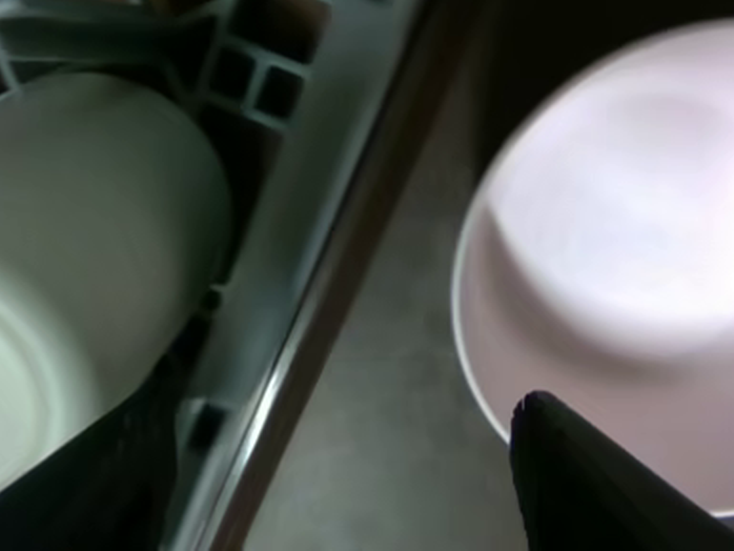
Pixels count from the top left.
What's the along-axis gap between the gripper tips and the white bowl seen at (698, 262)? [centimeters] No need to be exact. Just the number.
8
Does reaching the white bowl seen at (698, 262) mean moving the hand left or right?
right
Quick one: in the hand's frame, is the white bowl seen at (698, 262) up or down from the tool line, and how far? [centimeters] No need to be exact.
down 2
